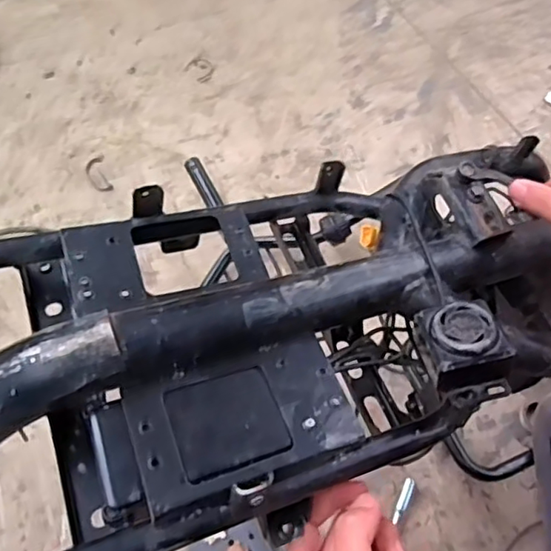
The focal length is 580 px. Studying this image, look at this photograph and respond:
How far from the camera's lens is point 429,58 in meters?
1.225

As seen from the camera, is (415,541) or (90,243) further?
(415,541)

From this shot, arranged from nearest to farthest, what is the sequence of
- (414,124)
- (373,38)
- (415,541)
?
(415,541) → (414,124) → (373,38)

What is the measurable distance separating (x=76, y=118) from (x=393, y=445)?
110.8 centimetres

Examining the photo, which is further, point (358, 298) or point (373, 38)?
point (373, 38)

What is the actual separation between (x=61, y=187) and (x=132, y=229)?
823 mm

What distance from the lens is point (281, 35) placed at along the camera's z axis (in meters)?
1.321

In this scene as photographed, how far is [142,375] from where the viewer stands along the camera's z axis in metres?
0.342

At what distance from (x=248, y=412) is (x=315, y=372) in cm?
4.7

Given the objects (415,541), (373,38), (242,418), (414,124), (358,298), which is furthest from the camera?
(373,38)

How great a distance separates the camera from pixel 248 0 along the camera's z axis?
1395 mm

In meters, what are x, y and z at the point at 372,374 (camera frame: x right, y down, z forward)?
(0.068, 0.068, 0.406)

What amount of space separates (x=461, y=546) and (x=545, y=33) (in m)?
1.074

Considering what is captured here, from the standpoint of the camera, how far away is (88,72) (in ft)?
4.329

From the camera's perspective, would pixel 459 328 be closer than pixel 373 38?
Yes

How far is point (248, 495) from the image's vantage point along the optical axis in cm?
29.6

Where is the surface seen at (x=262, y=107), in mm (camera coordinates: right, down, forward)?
(-26, -351, 1215)

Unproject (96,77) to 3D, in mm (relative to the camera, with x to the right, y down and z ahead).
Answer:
(-387, -435, 1309)

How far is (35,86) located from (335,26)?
0.677 meters

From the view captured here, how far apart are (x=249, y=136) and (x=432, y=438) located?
2.982 ft

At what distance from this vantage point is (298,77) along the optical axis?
4.095ft

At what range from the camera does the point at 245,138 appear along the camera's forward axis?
1171mm

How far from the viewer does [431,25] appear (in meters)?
1.285
